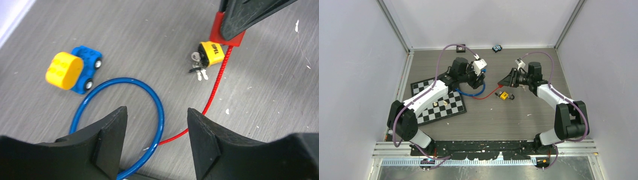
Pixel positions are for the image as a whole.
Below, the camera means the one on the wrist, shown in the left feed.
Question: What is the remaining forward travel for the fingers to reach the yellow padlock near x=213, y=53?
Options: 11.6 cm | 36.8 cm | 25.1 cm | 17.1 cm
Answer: 17.1 cm

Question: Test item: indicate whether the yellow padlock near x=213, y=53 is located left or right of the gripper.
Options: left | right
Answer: right

